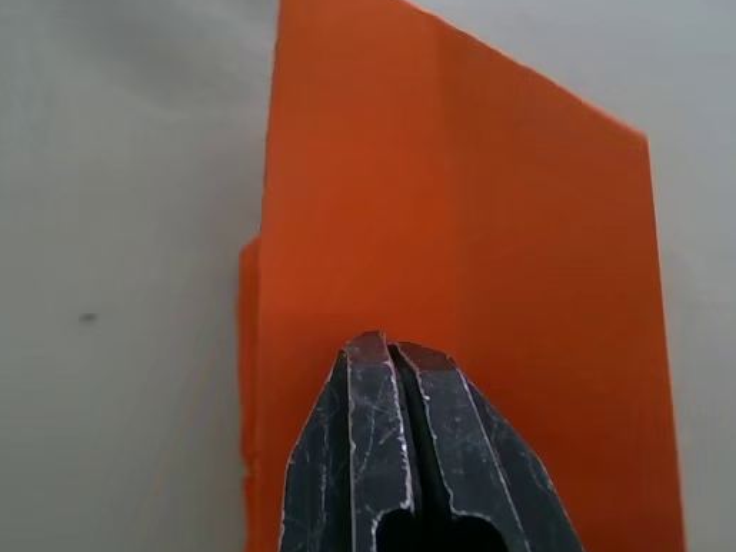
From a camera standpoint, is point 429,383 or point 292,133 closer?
point 429,383

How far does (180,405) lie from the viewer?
115mm

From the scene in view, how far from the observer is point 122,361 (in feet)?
0.394

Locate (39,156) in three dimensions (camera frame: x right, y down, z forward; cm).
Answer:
(-8.9, -3.2, 14.7)

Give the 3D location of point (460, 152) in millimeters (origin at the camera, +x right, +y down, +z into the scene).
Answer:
(21, -28, 127)

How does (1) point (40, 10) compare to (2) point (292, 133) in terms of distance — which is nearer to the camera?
(2) point (292, 133)

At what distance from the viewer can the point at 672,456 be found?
11.2 cm

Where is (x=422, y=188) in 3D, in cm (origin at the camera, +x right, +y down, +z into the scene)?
(1.2, -1.9, 12.1)

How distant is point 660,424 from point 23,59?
197 millimetres

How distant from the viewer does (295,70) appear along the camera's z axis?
115mm

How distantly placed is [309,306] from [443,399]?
40mm

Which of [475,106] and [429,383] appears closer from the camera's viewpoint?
[429,383]

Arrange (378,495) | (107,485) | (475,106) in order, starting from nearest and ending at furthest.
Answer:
(378,495) < (107,485) < (475,106)

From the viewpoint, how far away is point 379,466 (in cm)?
6.2

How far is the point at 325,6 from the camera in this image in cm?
12.1

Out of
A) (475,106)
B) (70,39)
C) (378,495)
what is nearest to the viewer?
(378,495)

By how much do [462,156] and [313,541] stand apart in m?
0.092

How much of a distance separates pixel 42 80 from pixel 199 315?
0.095 m

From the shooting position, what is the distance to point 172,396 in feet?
0.380

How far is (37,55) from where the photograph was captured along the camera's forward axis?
0.551 ft

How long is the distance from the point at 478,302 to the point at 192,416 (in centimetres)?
6.4

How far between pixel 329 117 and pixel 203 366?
5.9 cm

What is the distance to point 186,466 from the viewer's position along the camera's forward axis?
0.107 metres
